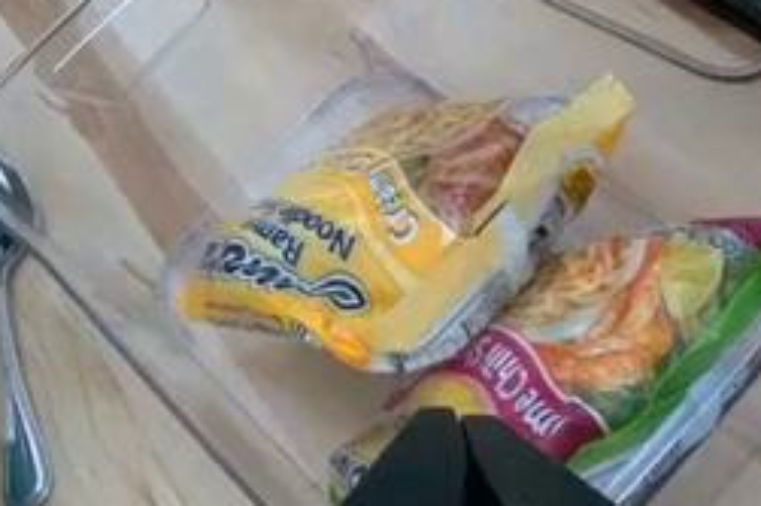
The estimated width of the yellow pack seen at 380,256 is 12 cm.
